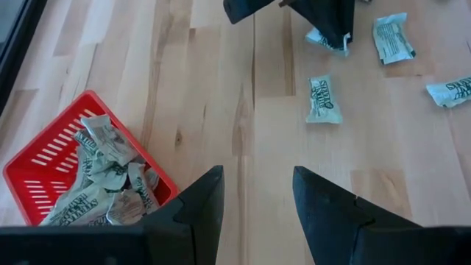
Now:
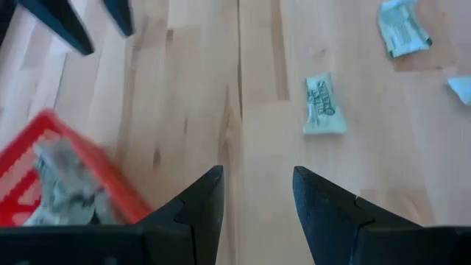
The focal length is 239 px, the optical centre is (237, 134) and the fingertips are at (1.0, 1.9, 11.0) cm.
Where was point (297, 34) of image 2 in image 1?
[305, 40]
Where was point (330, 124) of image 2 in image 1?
[329, 115]
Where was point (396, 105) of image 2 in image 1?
[383, 104]
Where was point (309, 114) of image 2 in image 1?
[311, 107]
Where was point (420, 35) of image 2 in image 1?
[406, 48]
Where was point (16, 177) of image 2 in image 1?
[59, 146]
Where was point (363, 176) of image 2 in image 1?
[353, 158]
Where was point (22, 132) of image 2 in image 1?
[68, 108]
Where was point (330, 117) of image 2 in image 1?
[329, 110]
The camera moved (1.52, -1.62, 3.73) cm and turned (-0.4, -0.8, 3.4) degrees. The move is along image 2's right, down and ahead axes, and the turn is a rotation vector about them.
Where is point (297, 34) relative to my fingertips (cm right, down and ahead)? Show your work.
In image 1: (305, 40)
Lens distortion: small
Without the rotation = (305, 40) rotated by (0.4, 0.8, -3.4) degrees = (303, 34)
Shift in x = 303 - 297 = 6 px, too small to triangulate
Depth ≈ 23.0 cm
Right of the camera = (x - centre x) × depth / focal length = (297 - 237) × 23.0 / 239 = 5.8 cm
Down from the camera = (y - centre y) × depth / focal length = (34 - 134) × 23.0 / 239 = -9.6 cm
From the fingertips = (right, down, depth) - fingertips = (5.8, -9.6, 23.0) - (1.0, 1.9, 11.0) = (4.8, -11.5, 12.0) cm
Between the fingers? no
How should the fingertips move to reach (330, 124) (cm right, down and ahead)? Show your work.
In image 1: (329, 115)
Lens distortion: small
Without the rotation = (329, 115) rotated by (0.4, 0.8, -3.4) degrees = (332, 108)
Shift in y = 108 - 124 = -16 px
Pixels from centre = 108 - 134 = -26 px
Depth = (focal length × move down - pixels from centre × move ahead) / shift = (239 × (-1.62) - (-26) × 3.73) / (-16) = (-387.18 - (-96.98)) / (-16) = -290.2 / (-16) = 18.1 cm
Right of the camera = (x - centre x) × depth / focal length = (330 - 237) × 18.1 / 239 = 7.0 cm
Down from the camera = (y - centre y) × depth / focal length = (124 - 134) × 18.1 / 239 = -0.8 cm
From the fingertips = (right, down, depth) - fingertips = (7.0, -0.8, 18.1) - (1.0, 1.9, 11.0) = (6.0, -2.7, 7.1) cm
Between the fingers? no
